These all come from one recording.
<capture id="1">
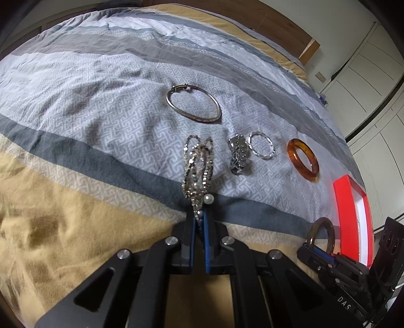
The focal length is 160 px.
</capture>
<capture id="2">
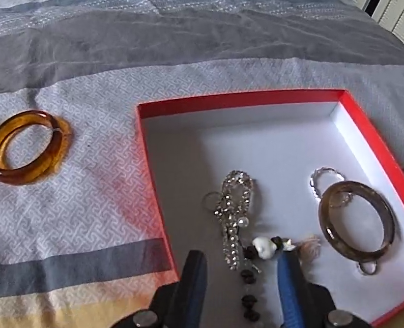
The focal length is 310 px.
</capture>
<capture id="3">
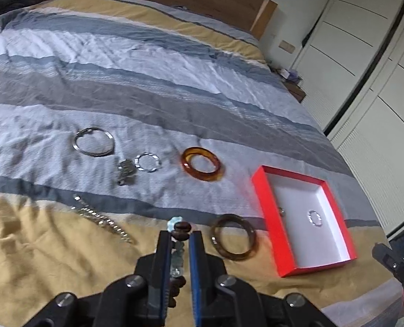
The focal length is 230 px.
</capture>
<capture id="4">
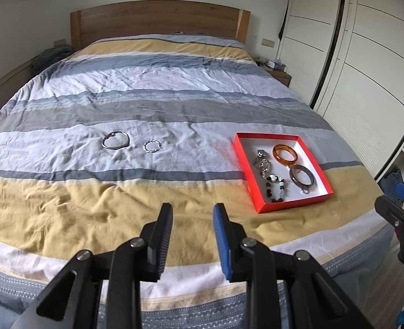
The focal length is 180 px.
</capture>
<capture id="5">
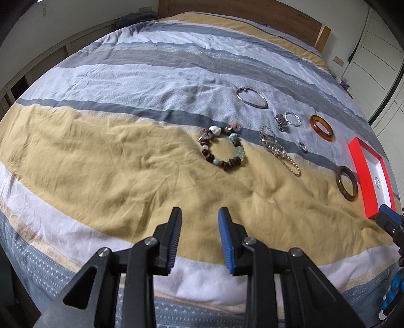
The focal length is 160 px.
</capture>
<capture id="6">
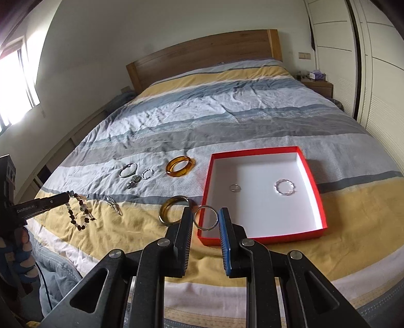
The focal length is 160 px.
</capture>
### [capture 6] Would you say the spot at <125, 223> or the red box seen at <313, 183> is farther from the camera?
The spot at <125, 223> is deeper.

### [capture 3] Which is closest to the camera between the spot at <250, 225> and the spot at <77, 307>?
The spot at <77, 307>, it seems.

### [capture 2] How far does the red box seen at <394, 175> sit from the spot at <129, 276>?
roughly 23.2cm

